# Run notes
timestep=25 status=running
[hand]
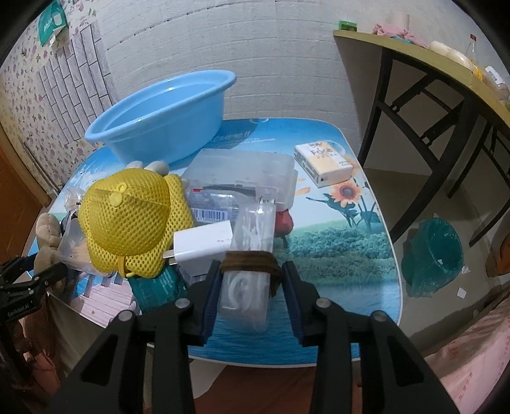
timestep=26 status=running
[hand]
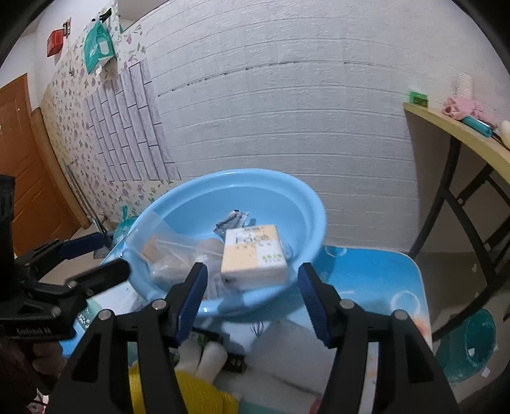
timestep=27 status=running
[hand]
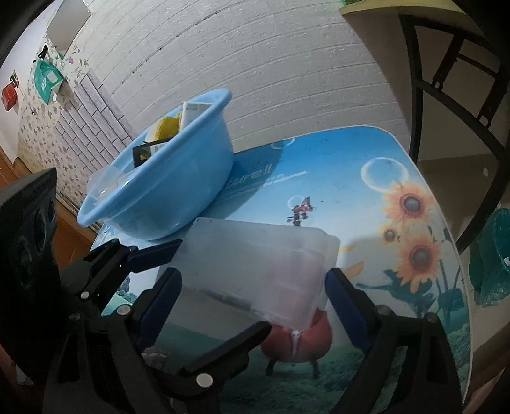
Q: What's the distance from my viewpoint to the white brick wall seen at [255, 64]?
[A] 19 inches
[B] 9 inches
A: A
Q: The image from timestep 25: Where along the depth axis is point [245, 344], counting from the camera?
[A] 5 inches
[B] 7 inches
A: A
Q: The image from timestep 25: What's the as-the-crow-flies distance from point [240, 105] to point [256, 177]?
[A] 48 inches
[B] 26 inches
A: B
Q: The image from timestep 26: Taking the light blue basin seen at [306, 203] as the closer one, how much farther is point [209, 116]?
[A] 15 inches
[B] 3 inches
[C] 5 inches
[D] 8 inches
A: A
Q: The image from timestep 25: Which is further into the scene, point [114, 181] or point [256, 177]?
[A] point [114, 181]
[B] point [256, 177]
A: B
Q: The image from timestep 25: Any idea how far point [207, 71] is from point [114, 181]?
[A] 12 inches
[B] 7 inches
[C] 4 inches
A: A
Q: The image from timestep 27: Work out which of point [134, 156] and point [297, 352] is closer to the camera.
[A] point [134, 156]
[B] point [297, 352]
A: B
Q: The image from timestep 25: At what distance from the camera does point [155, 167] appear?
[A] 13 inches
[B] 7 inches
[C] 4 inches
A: B
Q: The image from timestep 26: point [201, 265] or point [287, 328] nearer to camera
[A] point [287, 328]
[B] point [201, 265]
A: B
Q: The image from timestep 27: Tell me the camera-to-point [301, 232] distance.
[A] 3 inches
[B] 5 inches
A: B
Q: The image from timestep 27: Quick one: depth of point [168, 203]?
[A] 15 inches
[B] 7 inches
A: B
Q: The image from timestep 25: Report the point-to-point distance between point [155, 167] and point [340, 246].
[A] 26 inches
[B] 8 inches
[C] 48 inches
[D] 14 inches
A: B
